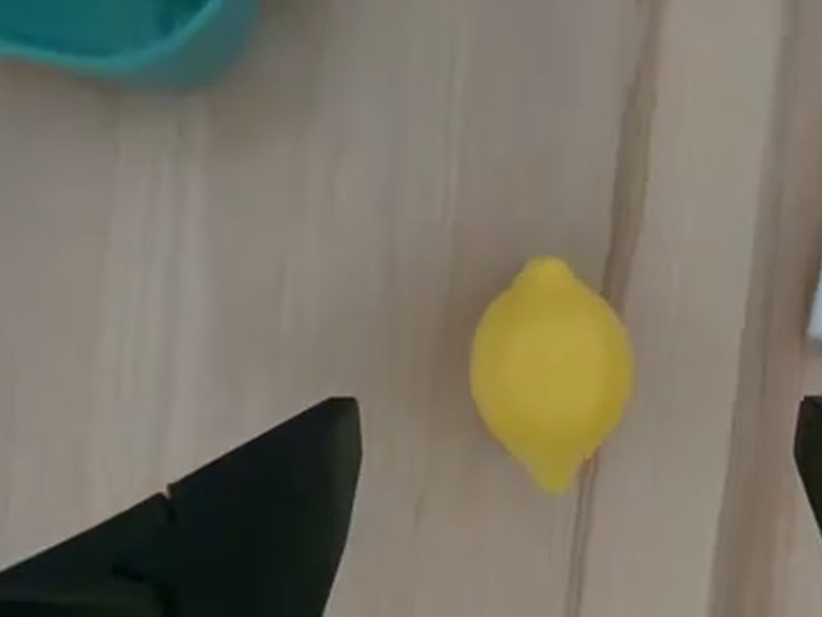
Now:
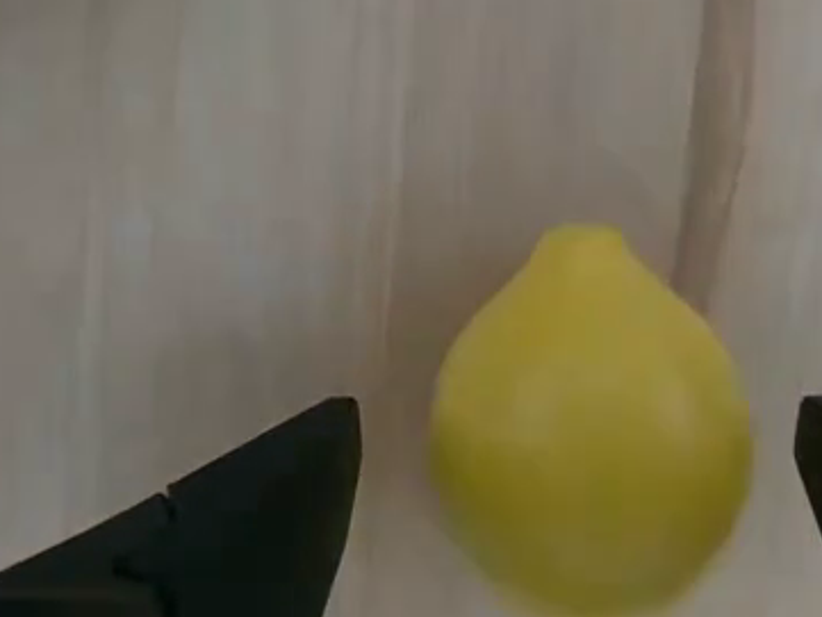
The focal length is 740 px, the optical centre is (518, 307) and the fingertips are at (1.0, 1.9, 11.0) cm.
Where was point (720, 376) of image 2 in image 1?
[622, 345]
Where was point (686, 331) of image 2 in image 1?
[604, 321]
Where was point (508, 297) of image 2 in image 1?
[505, 299]
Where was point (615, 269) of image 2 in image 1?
[563, 285]
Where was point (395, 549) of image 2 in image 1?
[444, 433]
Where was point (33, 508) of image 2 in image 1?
[259, 411]
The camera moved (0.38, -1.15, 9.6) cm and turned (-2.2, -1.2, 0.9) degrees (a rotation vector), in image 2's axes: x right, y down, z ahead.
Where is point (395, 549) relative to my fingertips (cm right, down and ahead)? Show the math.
Match in image 1: (444, 433)
Lens distortion: small
Corrected for the turn = (444, 433) rotated by (2.2, 1.2, -0.9) degrees = (462, 405)
Shift in y = 405 - 549 = -144 px
Pixels from centre = 405 - 307 = 98 px
Depth = (focal length * move down - pixels from centre * move ahead) / shift = (740 * (-1.15) - 98 * 9.6) / (-144) = (-851 - 940.8) / (-144) = -1791.8 / (-144) = 12.4 cm
Right of the camera = (x - centre x) * depth / focal length = (395 - 518) * 12.4 / 740 = -2.1 cm
Down from the camera = (y - centre y) * depth / focal length = (549 - 307) * 12.4 / 740 = 4.1 cm
From the fingertips = (right, down, depth) - fingertips = (-2.1, 4.1, 12.4) - (1.0, 1.9, 11.0) = (-3.1, 2.2, 1.4) cm
Between the fingers? no
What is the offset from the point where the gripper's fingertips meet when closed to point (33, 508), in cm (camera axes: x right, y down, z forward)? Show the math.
Match in image 1: (259, 411)
Lens distortion: small
Corrected for the turn = (259, 411) rotated by (2.2, 1.2, -0.9) degrees = (279, 385)
Shift in x = 279 - 33 = 246 px
Pixels from centre = 279 - 518 = -239 px
Depth = (focal length * move right - pixels from centre * move ahead) / shift = (740 * 0.38 - (-239) * 9.6) / 246 = (281.2 - (-2294.4)) / 246 = 2575.6 / 246 = 10.5 cm
Right of the camera = (x - centre x) * depth / focal length = (33 - 518) * 10.5 / 740 = -6.9 cm
Down from the camera = (y - centre y) * depth / focal length = (508 - 307) * 10.5 / 740 = 2.9 cm
From the fingertips = (right, down, depth) - fingertips = (-6.9, 2.9, 10.5) - (1.0, 1.9, 11.0) = (-7.9, 1.0, -0.5) cm
Between the fingers? no
